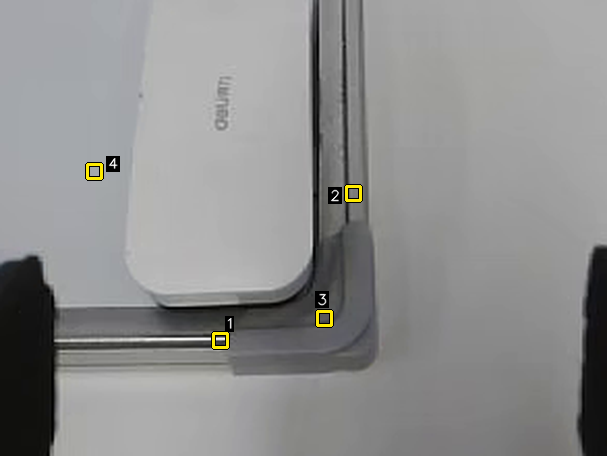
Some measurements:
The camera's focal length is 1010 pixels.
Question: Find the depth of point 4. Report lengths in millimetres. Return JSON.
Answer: {"estimate_mm": 378}

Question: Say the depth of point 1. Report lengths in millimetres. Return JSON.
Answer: {"estimate_mm": 339}

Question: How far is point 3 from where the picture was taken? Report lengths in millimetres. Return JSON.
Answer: {"estimate_mm": 340}

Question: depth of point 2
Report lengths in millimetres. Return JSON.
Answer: {"estimate_mm": 364}

